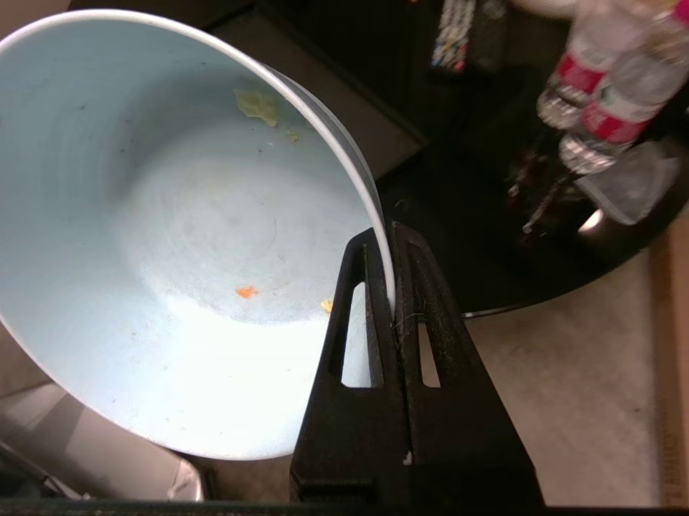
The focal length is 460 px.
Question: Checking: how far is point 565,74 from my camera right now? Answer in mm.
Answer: 537 millimeters

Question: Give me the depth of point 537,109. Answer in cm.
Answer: 60.5 centimeters

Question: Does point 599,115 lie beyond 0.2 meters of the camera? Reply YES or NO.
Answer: YES

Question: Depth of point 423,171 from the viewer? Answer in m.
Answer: 0.559 meters

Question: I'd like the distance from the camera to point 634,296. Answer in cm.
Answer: 96.7 centimeters

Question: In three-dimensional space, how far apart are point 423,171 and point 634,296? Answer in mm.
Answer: 687 millimeters

